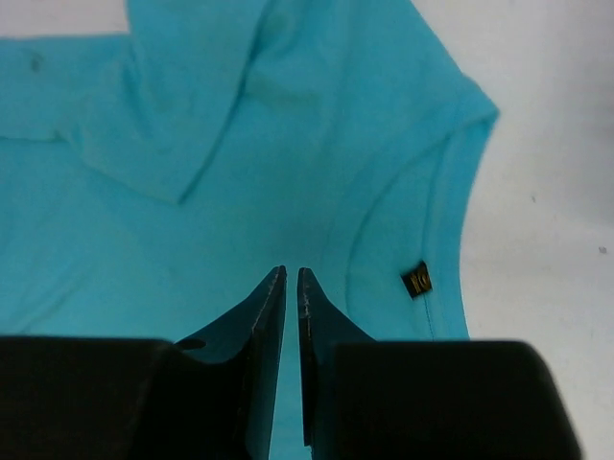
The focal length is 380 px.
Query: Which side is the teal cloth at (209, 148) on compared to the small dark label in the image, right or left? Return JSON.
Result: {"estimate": "left"}
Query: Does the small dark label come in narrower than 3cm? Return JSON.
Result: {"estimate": true}
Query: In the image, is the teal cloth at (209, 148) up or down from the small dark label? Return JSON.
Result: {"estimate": "up"}
